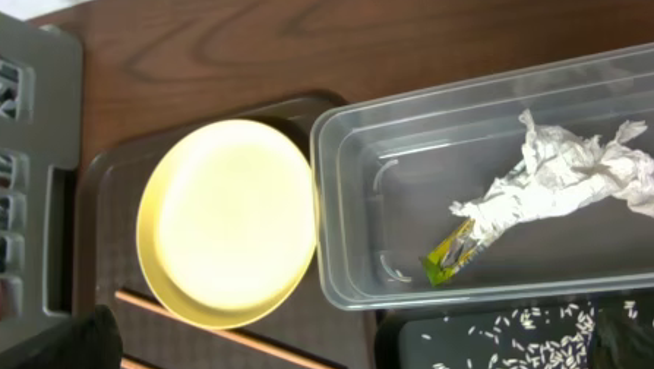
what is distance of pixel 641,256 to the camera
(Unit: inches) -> The depth is 12.7 inches.
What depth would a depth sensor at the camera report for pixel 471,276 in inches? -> 14.1 inches from the camera.
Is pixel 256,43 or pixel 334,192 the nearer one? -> pixel 334,192
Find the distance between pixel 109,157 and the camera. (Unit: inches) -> Maybe 20.2 inches.
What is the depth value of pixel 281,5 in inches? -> It's 18.9 inches away.
